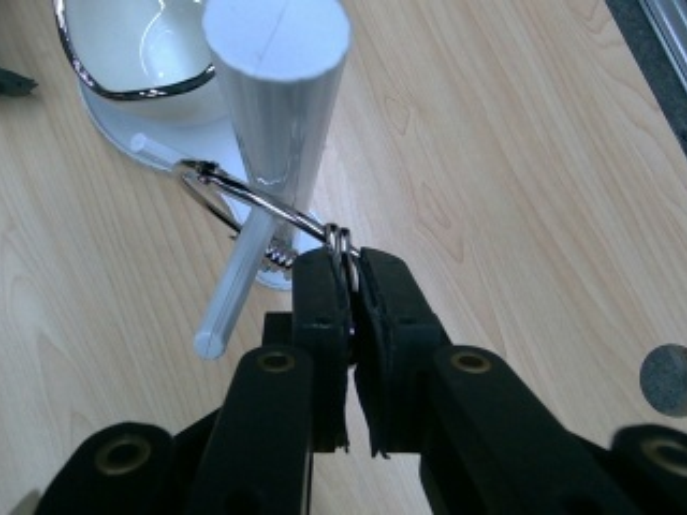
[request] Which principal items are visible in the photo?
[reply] Black gripper, shiny ring, white post with pegs, white vessel, tabletop
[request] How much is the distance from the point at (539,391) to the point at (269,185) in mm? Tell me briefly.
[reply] I get 287mm.
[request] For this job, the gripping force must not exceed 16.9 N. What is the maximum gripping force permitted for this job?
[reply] 16.9 N
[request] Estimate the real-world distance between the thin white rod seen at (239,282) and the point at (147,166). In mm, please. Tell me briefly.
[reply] Around 248mm.
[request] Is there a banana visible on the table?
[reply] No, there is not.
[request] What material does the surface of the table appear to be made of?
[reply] Light wood or wood-effect laminate
